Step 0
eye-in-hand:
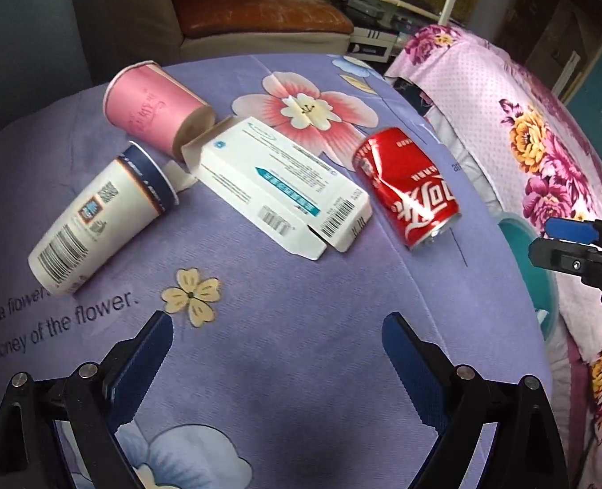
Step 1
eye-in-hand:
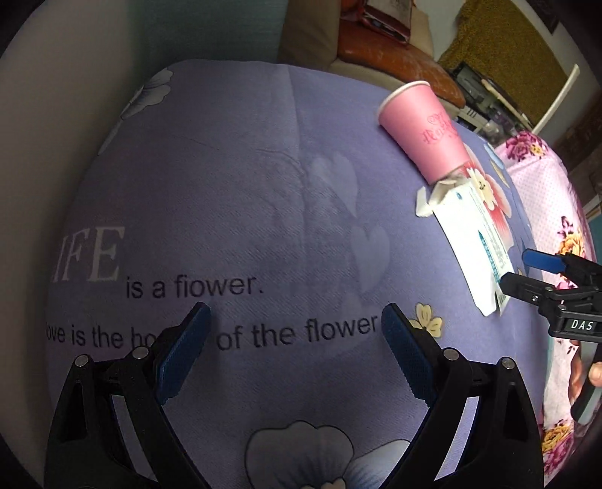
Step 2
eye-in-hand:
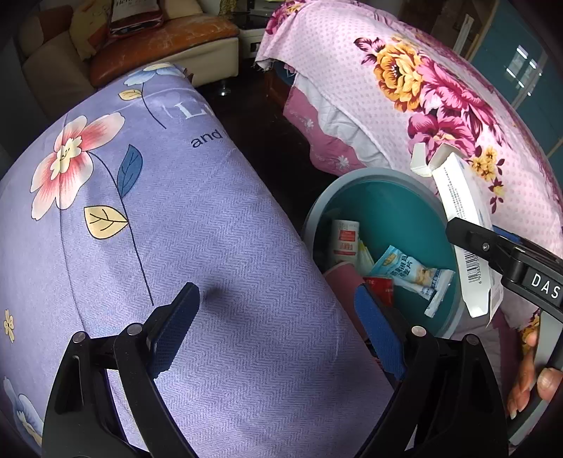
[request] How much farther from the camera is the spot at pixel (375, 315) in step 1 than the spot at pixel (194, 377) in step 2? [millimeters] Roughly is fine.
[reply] 39 mm.
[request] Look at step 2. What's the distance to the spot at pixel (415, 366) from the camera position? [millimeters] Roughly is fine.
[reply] Approx. 49 mm.
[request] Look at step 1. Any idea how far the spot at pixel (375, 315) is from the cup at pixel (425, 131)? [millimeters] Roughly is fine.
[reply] Approx. 157 mm.
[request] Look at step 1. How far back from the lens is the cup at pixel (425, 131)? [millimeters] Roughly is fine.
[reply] Approx. 160 mm.
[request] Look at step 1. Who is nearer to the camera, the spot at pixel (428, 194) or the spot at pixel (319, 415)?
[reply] The spot at pixel (319, 415).
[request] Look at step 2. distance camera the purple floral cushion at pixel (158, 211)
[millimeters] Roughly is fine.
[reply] Approx. 141 mm.
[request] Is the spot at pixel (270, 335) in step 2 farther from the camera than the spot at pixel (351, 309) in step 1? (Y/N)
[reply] N.
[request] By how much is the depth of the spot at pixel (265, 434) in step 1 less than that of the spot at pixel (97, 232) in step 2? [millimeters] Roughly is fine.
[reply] 28 mm.
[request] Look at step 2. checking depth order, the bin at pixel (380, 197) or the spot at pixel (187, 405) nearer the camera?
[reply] The spot at pixel (187, 405).
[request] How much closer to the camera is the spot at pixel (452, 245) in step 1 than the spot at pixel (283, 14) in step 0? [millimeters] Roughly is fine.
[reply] 500 mm.
